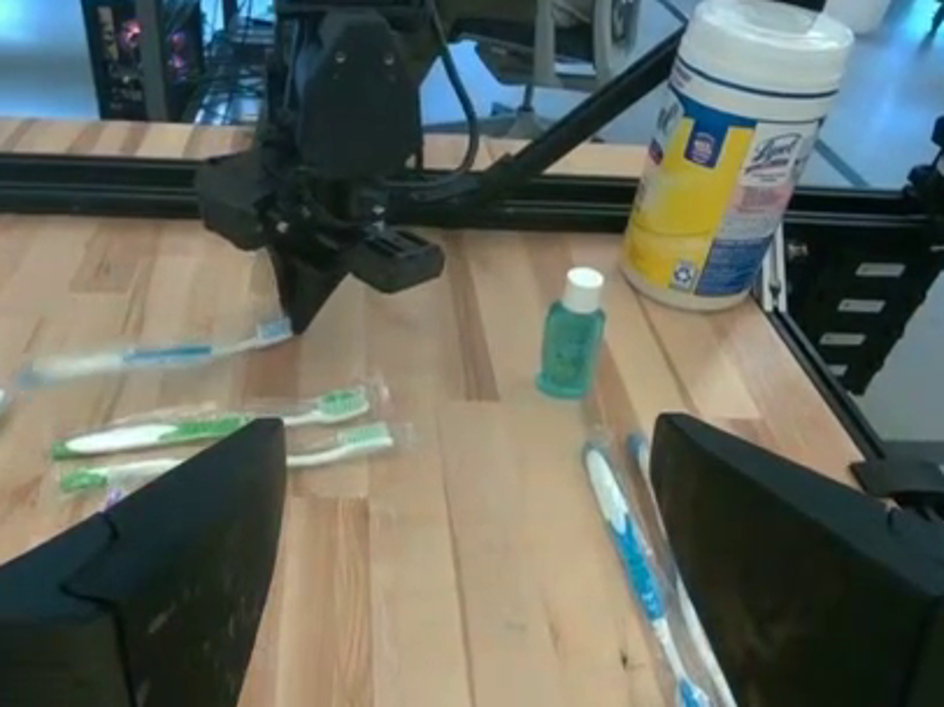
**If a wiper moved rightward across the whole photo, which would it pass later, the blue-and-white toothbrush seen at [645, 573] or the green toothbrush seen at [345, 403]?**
The blue-and-white toothbrush.

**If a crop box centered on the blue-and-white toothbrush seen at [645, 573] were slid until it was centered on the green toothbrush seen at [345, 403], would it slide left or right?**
Left.

